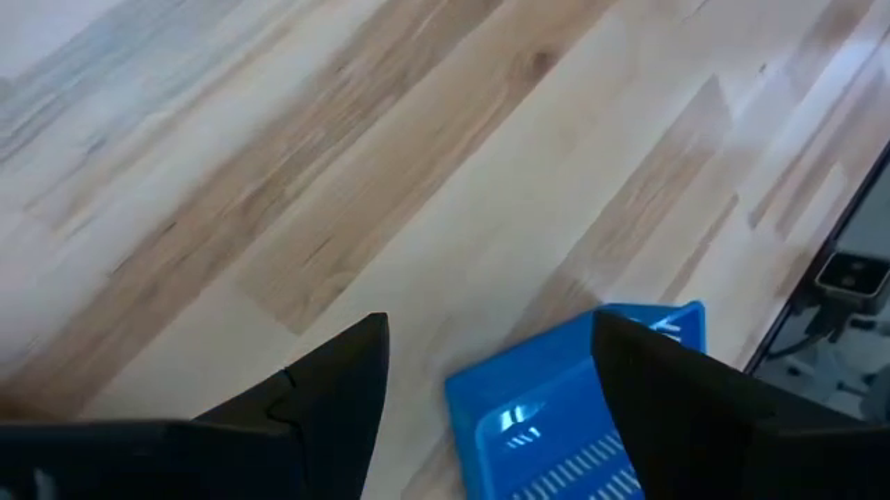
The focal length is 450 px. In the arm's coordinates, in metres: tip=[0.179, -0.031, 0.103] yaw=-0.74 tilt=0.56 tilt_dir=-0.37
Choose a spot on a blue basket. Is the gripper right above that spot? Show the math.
Blue basket: at (536, 435)
Spot straight below the gripper: (344, 262)
Error right in the image ≈ 0.119 m
Error up in the image ≈ -0.123 m
Image right, in the arm's axes = (cos(yaw), sin(yaw)) = (cos(-0.74), sin(-0.74)) = (0.738, -0.674)
Image up, in the arm's axes = (-sin(yaw), cos(yaw)) = (0.674, 0.738)
Move = error right × image right + error up × image up = 0.119 × (0.738, -0.674) + (-0.123) × (0.674, 0.738) = (0.005, -0.171) m
Goal = tip + move = (0.179, -0.031) + (0.005, -0.171) = (0.184, -0.202) m
Length of the move = √(0.005² + (-0.171)²) = 0.171 m
Lined up (within 0.02 m)? 0.171 ≥ 0.02, so no
